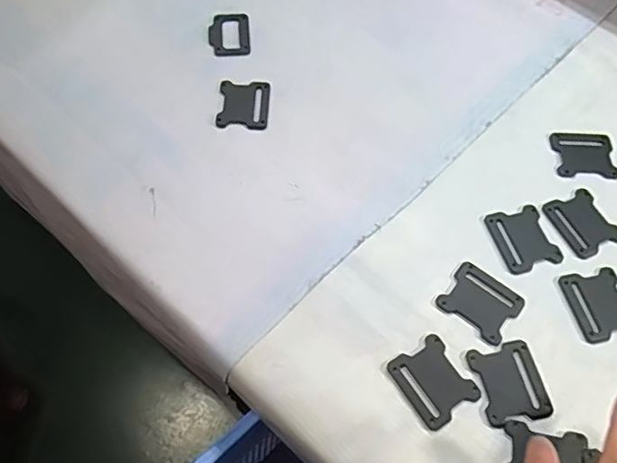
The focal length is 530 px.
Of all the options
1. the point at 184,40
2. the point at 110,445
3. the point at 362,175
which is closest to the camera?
the point at 362,175

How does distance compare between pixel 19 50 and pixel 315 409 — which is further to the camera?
pixel 19 50

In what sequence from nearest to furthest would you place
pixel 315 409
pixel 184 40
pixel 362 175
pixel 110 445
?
1. pixel 315 409
2. pixel 362 175
3. pixel 184 40
4. pixel 110 445

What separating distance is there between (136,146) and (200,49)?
0.12 metres

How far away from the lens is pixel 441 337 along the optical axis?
370 millimetres

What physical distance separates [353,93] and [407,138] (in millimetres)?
66

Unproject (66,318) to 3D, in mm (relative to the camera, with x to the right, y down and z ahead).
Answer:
(-488, 175, 1052)

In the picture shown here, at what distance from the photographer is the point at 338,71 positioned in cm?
48.4

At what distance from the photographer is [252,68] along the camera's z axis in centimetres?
48.4

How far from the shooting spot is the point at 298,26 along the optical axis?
0.51m

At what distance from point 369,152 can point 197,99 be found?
0.520ft

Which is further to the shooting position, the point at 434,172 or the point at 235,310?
the point at 434,172

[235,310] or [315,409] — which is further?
[235,310]

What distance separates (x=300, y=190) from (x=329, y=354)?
0.432ft

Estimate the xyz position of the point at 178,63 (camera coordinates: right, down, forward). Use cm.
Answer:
(-12.0, -15.5, 48.3)

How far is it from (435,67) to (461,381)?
0.952 ft

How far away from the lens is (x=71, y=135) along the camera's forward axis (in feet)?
1.45

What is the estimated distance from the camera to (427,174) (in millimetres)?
437

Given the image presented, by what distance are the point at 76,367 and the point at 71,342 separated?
52mm

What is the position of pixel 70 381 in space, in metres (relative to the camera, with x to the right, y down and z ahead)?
(-0.484, 0.304, 1.059)

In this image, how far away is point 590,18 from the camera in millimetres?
538

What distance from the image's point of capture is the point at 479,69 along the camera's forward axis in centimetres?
49.6

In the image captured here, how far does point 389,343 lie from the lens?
14.46 inches
